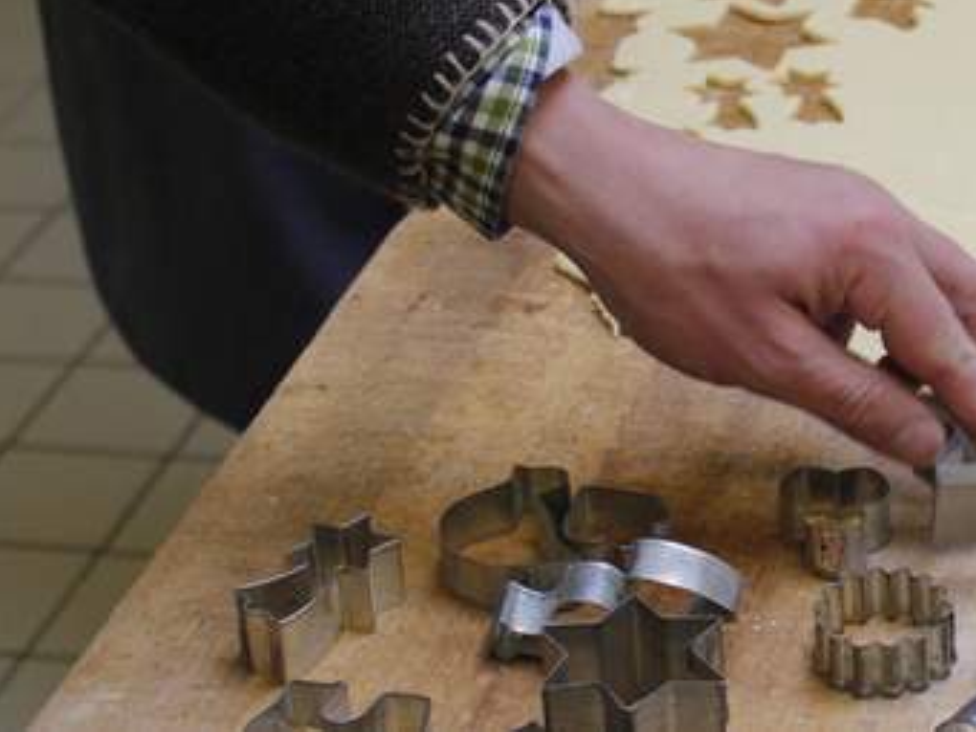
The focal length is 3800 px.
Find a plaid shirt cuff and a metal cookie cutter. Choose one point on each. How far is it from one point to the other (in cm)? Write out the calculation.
Plaid shirt cuff: pixel (498, 122), depth ≈ 127.4 cm
Metal cookie cutter: pixel (543, 523), depth ≈ 131.4 cm
Offset in the image plane ≈ 14.0 cm
Depth offset = 131.4 - 127.4 = 4.0 cm
Distance = √(offset in the image plane² + depth offset²) = √(14.0² + 4.0²) = 14.6 cm
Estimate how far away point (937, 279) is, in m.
1.320
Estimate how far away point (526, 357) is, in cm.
141.4
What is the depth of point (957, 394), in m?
1.302
